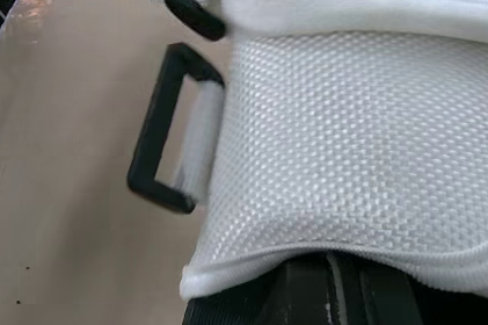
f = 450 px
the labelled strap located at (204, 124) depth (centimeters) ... 8.9
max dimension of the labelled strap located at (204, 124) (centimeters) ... 2.3
